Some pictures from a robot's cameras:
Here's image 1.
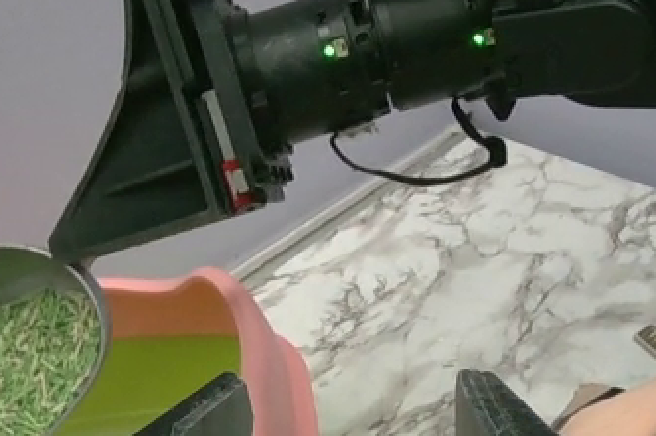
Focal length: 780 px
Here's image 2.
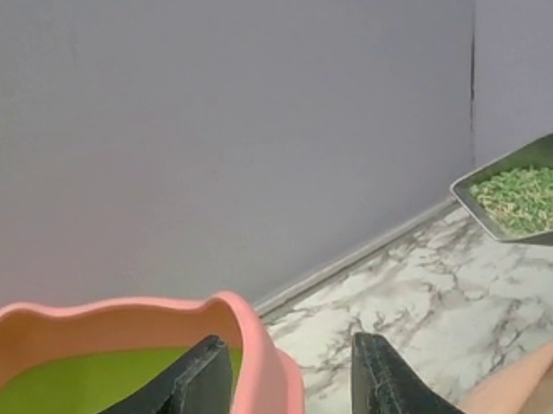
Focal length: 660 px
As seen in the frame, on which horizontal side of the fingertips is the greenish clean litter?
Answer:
right
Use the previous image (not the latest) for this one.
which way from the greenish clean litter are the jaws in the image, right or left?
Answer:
right
